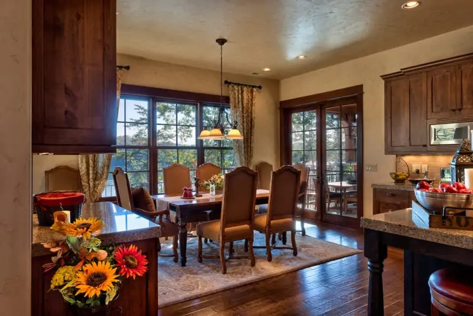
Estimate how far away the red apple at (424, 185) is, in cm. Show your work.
Opposite edges: (416, 185), (430, 186)
True size ≈ 7.5 cm
Size in the image = sqrt((430 - 416)^2 + (186 - 185)^2) = 14 px
Focal length ≈ 330 px
Depth = focal length * true size / size in the image = 330 * 7.5 / 14 = 176.8 cm
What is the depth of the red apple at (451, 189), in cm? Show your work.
Opposite edges: (443, 189), (458, 191)
True size ≈ 6.7 cm
Size in the image = sqrt((458 - 443)^2 + (191 - 189)^2) = 15 px
Depth = focal length * true size / size in the image = 330 * 6.7 / 15 = 147.4 cm
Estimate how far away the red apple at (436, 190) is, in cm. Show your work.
Opposite edges: (428, 189), (444, 191)
True size ≈ 7.6 cm
Size in the image = sqrt((444 - 428)^2 + (191 - 189)^2) = 16 px
Depth = focal length * true size / size in the image = 330 * 7.6 / 16 = 156.8 cm
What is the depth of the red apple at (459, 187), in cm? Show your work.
Opposite edges: (451, 186), (466, 186)
True size ≈ 7.2 cm
Size in the image = 466 - 451 = 15 px
Depth = focal length * true size / size in the image = 330 * 7.2 / 15 = 158.4 cm
